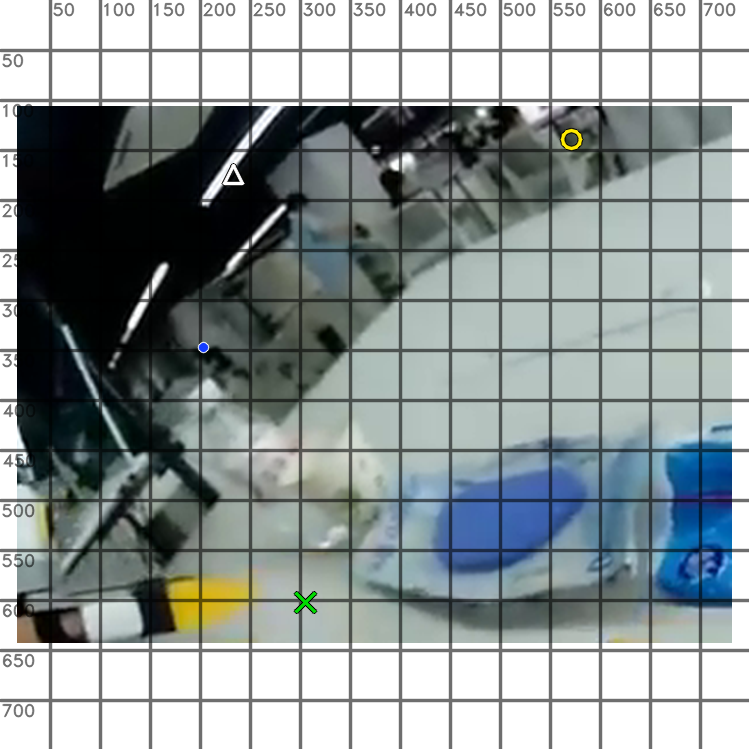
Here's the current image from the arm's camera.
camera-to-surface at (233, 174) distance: 4.91 m
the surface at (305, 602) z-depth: 0.37 m
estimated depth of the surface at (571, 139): 2.66 m
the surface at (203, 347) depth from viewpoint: 5.21 m
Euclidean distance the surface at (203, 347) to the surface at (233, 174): 1.94 m
